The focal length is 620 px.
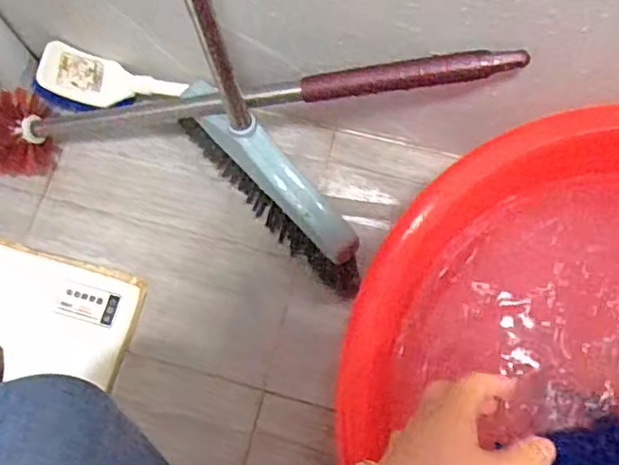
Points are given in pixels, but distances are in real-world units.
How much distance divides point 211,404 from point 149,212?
0.22 m

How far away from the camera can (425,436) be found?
1.169 ft

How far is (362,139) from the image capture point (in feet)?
2.23

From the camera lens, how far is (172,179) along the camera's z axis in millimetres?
677

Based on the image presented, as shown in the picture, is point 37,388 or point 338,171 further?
point 338,171

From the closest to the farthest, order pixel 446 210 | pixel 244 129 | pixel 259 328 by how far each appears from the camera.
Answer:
pixel 446 210 < pixel 244 129 < pixel 259 328

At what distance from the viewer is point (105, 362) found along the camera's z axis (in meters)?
0.62

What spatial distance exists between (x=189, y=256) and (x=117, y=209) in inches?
3.88

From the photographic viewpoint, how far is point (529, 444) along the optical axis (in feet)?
1.16

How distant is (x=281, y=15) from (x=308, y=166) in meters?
0.19

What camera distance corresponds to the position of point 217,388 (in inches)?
24.34

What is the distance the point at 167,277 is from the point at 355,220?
0.704 ft

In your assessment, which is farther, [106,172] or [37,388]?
[106,172]

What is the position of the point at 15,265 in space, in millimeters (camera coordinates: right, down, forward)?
(-375, 42, 768)

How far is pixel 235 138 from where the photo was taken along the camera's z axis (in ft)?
1.83

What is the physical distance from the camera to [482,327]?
0.52 m

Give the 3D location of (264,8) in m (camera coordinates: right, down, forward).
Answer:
(-0.038, -0.190, 0.522)

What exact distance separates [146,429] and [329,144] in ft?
1.16

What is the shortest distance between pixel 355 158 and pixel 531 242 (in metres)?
0.22

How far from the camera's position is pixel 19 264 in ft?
2.54

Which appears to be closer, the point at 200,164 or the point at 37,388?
the point at 37,388

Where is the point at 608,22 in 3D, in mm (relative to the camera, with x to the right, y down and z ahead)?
(215, -151, 456)

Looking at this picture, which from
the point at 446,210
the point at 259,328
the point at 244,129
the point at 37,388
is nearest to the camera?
the point at 37,388
